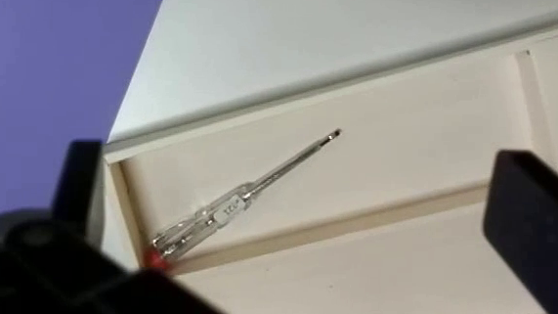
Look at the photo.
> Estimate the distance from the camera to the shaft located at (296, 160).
approximately 17.7 inches
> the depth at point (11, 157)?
approximately 17.1 inches
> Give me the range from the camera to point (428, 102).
approximately 17.5 inches
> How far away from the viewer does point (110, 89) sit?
approximately 16.9 inches
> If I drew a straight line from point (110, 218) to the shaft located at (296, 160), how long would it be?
approximately 4.8 inches
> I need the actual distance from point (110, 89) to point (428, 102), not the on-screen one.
approximately 7.5 inches
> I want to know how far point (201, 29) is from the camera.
approximately 16.7 inches
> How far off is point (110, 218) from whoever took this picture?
approximately 17.6 inches
